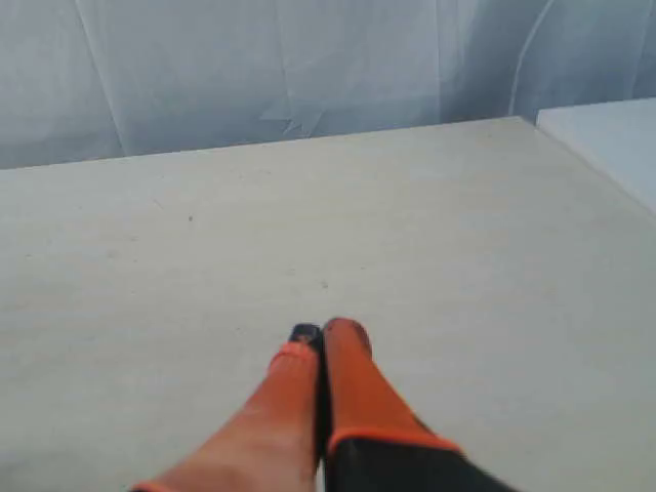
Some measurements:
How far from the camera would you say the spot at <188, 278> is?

429 mm

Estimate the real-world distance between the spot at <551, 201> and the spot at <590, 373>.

221 mm

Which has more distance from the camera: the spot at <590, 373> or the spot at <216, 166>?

The spot at <216, 166>

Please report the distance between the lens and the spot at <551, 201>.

503 mm

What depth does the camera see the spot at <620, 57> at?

746 mm

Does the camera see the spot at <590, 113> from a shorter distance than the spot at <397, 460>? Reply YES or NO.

NO

